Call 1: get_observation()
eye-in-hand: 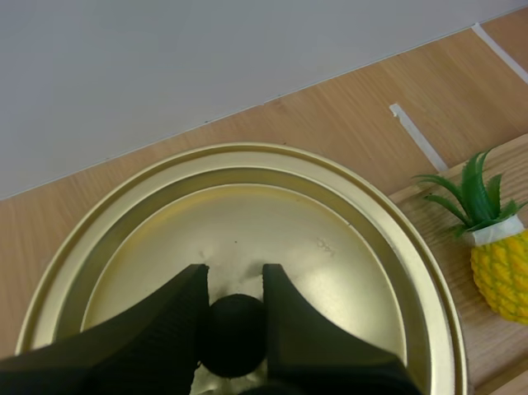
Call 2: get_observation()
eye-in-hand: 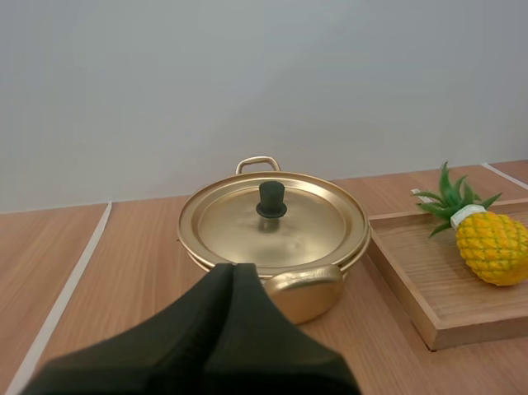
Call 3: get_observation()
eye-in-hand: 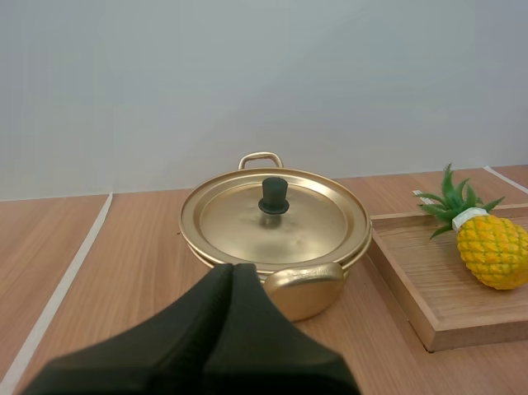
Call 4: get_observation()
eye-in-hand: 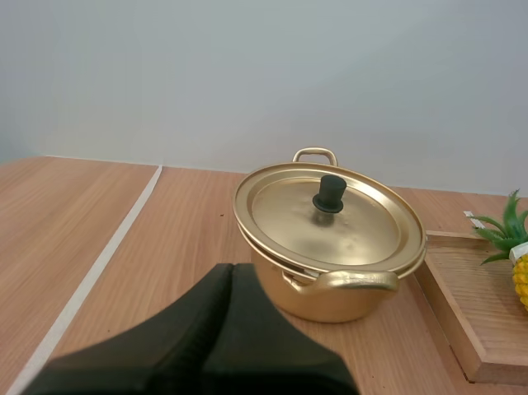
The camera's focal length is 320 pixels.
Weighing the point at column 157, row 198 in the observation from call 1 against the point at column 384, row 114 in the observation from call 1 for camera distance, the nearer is the point at column 157, row 198 in the observation from call 1.
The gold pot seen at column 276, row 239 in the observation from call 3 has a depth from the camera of 26 cm.
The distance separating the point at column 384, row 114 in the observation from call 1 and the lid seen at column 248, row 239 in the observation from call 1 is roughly 26 cm.
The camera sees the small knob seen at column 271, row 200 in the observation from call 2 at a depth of 28 cm.
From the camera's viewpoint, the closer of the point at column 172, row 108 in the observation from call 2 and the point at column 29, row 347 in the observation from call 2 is the point at column 29, row 347 in the observation from call 2.
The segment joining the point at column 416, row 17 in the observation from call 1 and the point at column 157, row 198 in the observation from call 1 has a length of 33 cm.
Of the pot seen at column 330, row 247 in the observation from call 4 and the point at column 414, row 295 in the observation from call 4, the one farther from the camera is the point at column 414, row 295 in the observation from call 4.
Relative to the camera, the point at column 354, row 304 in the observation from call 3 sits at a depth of 29 cm.
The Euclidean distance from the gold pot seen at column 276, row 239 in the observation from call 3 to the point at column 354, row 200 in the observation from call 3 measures 10 cm.
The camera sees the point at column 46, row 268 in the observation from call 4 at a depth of 30 cm.
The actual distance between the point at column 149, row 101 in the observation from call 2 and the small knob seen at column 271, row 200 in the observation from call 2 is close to 25 cm.
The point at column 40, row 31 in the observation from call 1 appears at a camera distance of 18 cm.
